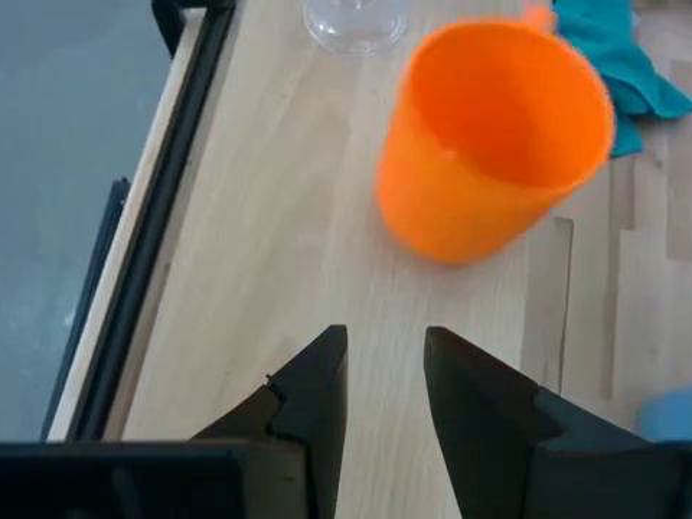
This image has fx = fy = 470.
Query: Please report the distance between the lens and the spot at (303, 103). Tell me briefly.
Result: Roughly 11.3 inches.
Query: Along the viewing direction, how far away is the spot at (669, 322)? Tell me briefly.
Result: 16.1 inches.
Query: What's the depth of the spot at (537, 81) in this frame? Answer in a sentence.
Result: I'd say 8.1 inches.
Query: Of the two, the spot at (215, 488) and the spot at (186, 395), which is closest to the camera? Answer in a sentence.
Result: That would be the spot at (215, 488).
